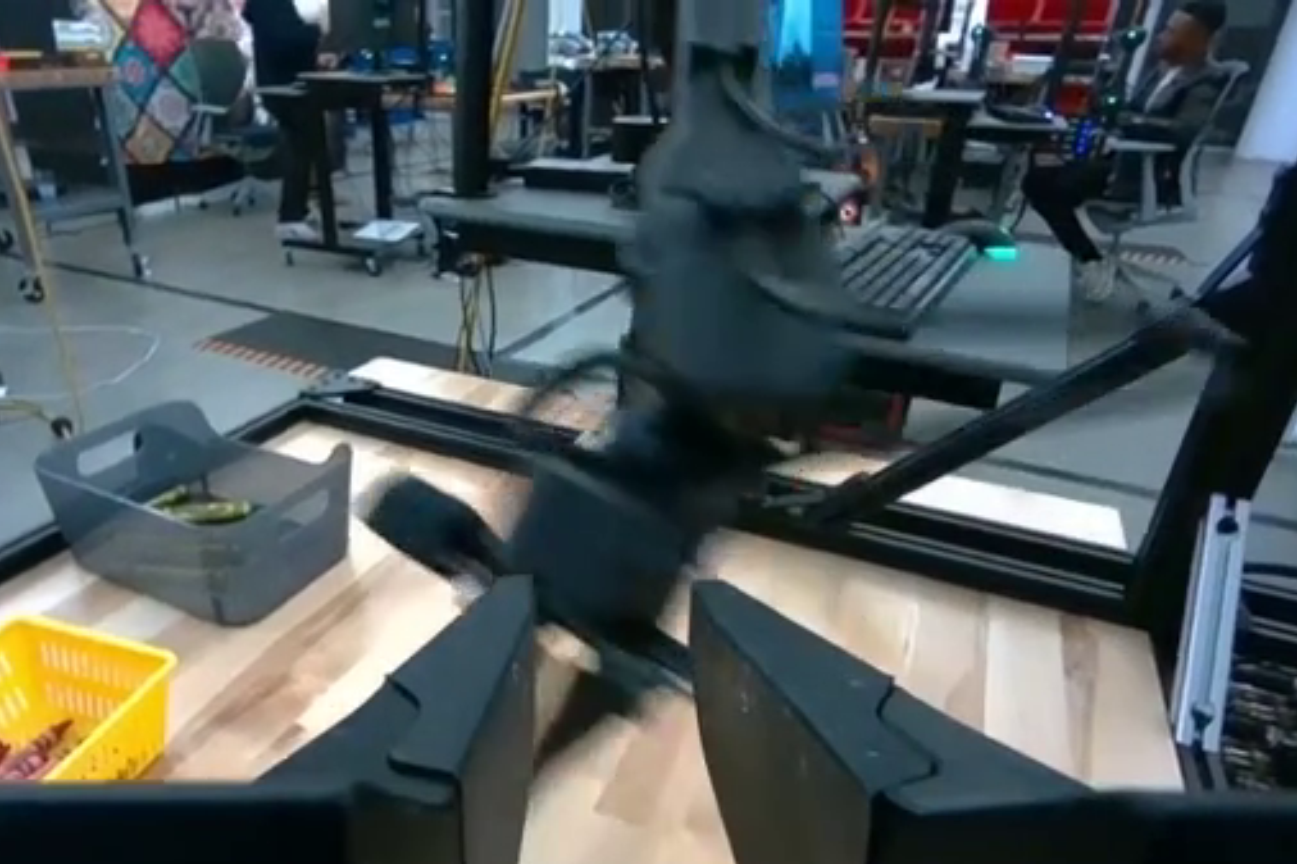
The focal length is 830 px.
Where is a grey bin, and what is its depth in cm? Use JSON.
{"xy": [221, 573], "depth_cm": 52.2}
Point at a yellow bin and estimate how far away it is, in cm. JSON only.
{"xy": [52, 675], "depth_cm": 46.1}
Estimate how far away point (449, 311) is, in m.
3.834
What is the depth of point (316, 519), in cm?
57.5
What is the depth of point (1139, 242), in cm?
383.6
